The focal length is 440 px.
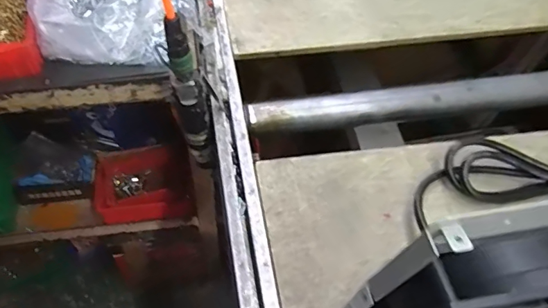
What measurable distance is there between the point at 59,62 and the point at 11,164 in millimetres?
403

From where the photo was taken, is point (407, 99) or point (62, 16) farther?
point (407, 99)

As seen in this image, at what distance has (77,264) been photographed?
1.15 m

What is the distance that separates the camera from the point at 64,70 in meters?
0.60

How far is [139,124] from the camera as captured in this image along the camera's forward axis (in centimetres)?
94.7

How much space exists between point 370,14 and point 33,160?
0.72 m

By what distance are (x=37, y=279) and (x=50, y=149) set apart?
0.49 m

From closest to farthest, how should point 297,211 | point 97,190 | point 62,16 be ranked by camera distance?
point 297,211, point 62,16, point 97,190

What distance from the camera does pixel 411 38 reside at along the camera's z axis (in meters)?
0.70

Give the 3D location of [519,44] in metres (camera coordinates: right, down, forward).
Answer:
(0.473, -0.213, 0.954)

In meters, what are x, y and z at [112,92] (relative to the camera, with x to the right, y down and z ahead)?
(-0.225, -0.086, 0.590)

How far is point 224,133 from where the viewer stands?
1.842ft

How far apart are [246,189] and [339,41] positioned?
11.40 inches

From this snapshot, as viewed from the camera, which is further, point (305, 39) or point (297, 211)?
point (305, 39)

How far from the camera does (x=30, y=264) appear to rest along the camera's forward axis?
1.17 metres

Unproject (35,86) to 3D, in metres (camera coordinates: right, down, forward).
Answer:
(-0.324, -0.093, 0.559)

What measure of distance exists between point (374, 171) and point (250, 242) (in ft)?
0.57

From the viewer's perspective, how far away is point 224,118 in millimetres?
581

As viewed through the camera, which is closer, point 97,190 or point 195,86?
point 195,86

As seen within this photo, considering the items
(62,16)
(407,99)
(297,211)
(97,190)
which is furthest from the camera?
(97,190)

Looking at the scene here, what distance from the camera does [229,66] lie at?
25.19 inches

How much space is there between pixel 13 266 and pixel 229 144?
977 millimetres

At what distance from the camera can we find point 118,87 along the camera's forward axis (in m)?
0.59
